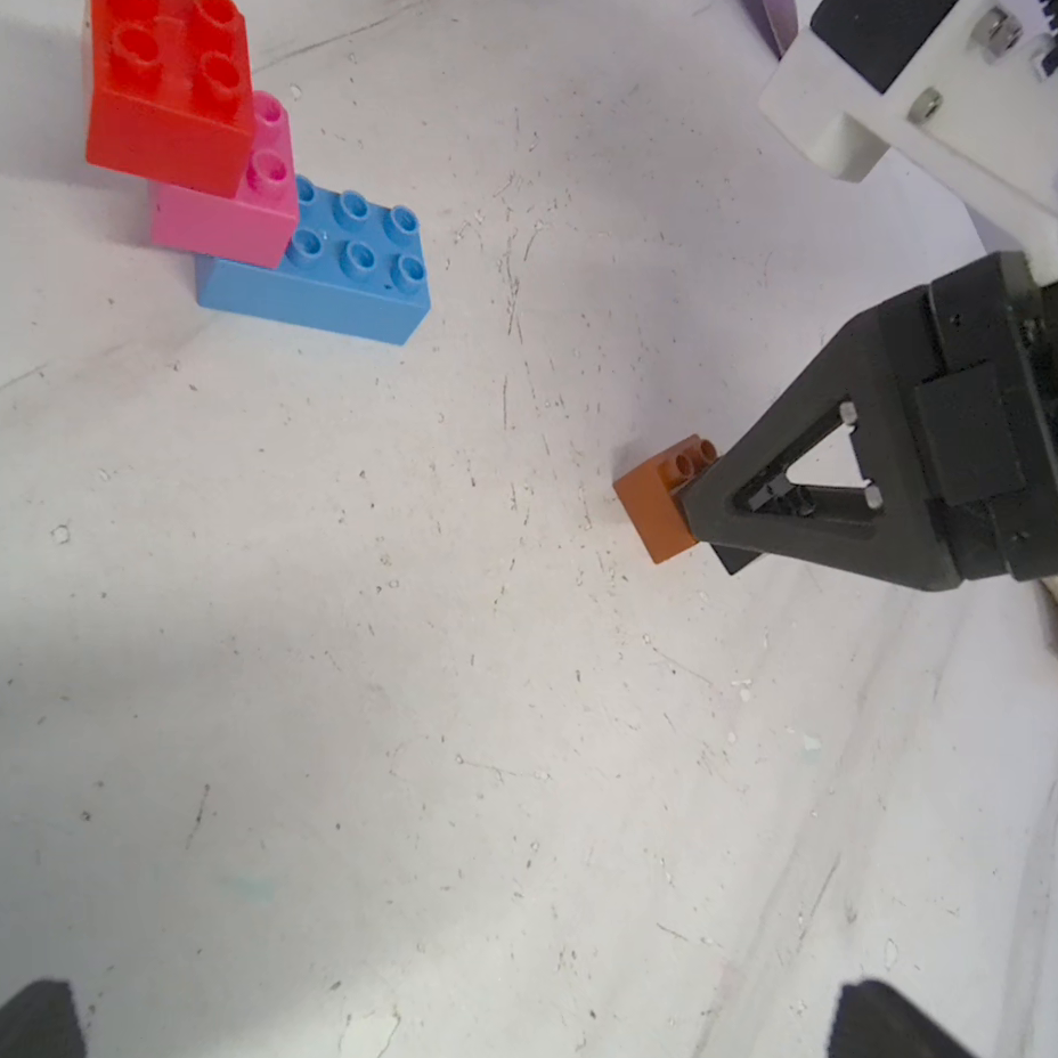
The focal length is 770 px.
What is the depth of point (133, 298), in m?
0.201
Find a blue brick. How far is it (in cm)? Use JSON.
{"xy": [351, 284], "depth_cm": 21.6}
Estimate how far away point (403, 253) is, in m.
0.224
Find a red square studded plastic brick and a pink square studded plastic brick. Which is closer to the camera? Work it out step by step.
Red square studded plastic brick: at (161, 38), depth ≈ 15.9 cm
Pink square studded plastic brick: at (237, 227), depth ≈ 18.5 cm
Depths: 15.9 < 18.5
Answer: red square studded plastic brick
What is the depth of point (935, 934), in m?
0.293
